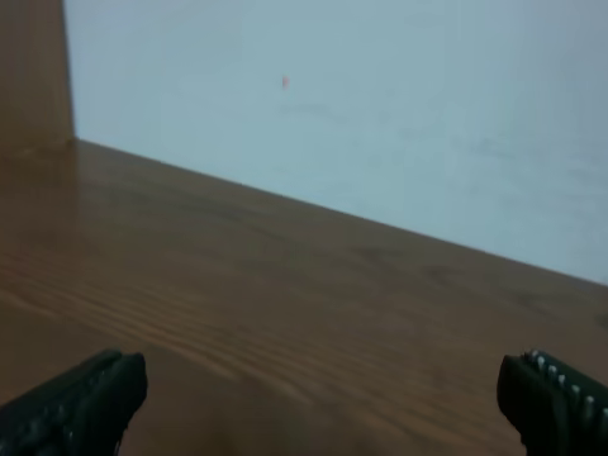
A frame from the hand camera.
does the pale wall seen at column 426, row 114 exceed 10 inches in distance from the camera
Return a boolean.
true
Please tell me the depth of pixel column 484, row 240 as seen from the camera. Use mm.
About 579 millimetres.
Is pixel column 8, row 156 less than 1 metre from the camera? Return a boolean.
true
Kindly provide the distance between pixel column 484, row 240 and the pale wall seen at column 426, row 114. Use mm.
Around 199 millimetres.
